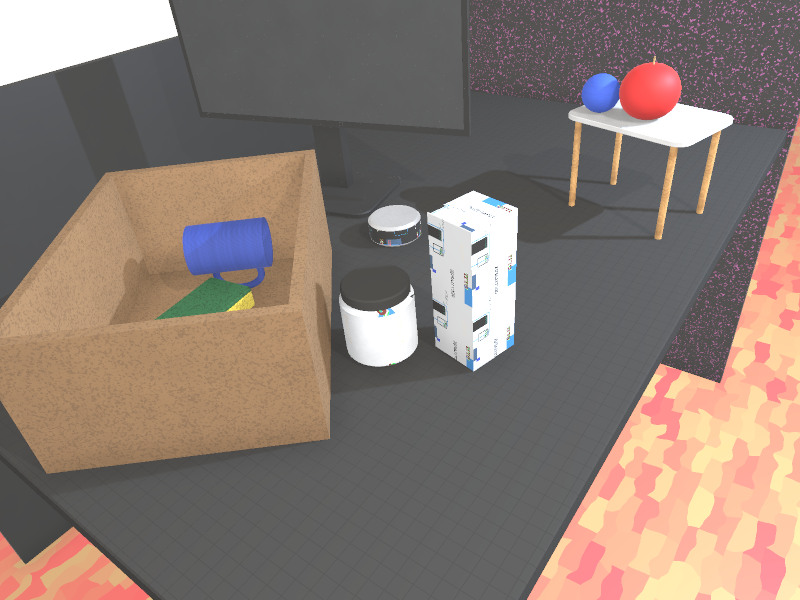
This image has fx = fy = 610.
Ignore everything else; how wide is the box seen at 473,277 in millimeters? Leave out the unit. 95
Determine the length of the jar. (Unit: millimeters) Leave out the unit. 122
Tell me the width of the ball in the real world. (Unit: millimeters) Leave out the unit. 51
For this image, determine the depth of the ball. (Unit: millimeters) Leave out the unit. 907
